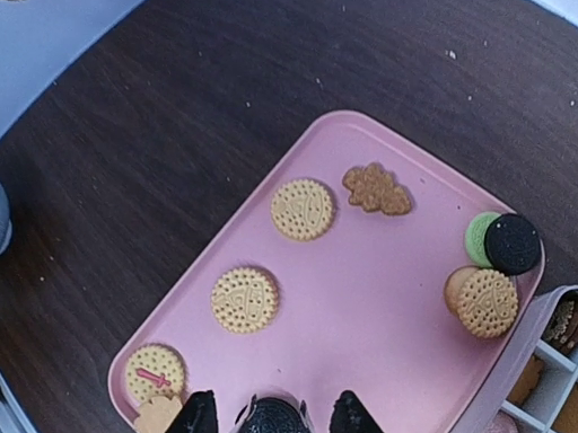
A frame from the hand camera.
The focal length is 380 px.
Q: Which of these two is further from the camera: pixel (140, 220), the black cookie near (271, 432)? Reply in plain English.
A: Pixel (140, 220), I'd say.
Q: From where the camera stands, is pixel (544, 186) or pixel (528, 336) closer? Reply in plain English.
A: Pixel (528, 336) is closest.
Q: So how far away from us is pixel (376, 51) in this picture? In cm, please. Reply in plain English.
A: Around 34.7 centimeters.
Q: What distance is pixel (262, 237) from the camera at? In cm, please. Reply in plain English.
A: 29.0 centimeters or so.
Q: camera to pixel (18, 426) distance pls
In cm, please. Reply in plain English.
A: The camera is 25.2 centimeters from pixel (18, 426).
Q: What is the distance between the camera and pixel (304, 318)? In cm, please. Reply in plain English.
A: Roughly 26.6 centimeters.
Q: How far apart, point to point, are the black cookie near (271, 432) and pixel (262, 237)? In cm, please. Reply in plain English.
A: Just about 14.3 centimeters.
